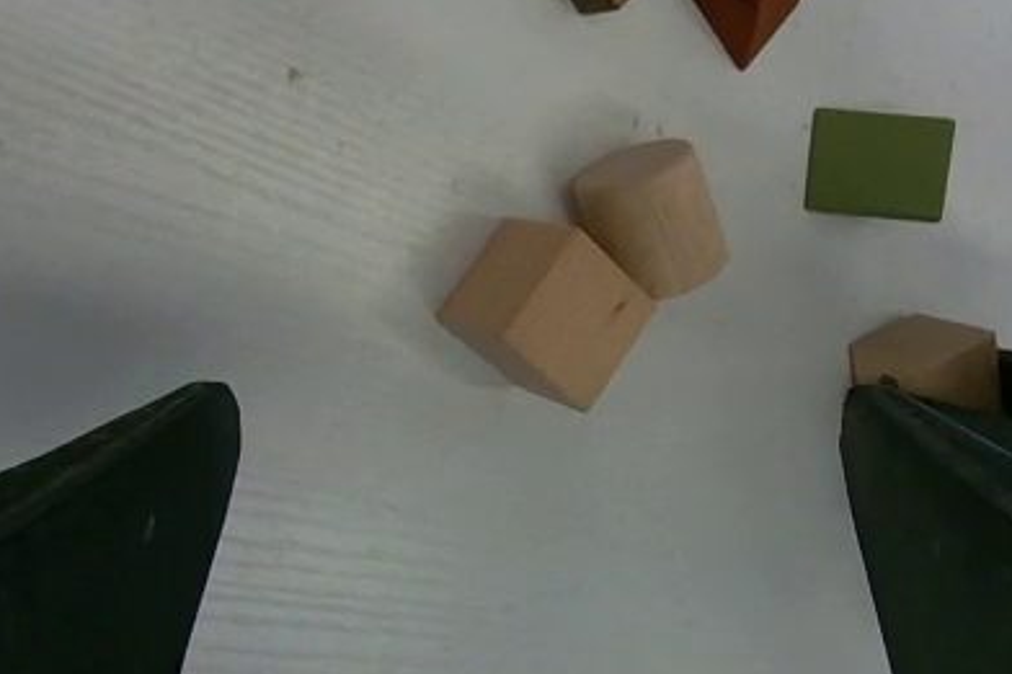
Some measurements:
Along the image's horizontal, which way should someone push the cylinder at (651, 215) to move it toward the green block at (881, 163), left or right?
right

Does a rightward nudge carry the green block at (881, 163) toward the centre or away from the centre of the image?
away from the centre

